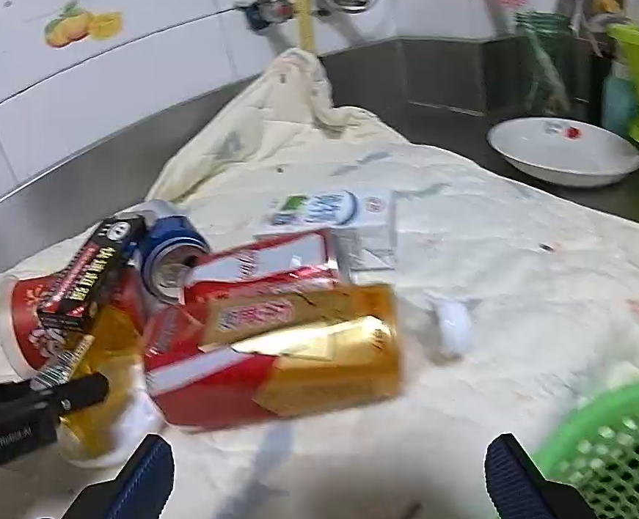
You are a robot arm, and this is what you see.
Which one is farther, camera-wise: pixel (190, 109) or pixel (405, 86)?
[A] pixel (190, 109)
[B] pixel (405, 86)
[B]
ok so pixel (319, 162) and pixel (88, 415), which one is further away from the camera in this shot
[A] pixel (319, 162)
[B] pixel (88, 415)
[A]
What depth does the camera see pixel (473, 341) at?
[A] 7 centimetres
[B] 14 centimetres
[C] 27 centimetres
[C]
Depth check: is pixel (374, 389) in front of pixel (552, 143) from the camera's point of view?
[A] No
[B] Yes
[B]
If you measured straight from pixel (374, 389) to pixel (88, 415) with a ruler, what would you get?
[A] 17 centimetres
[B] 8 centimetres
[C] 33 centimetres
[A]
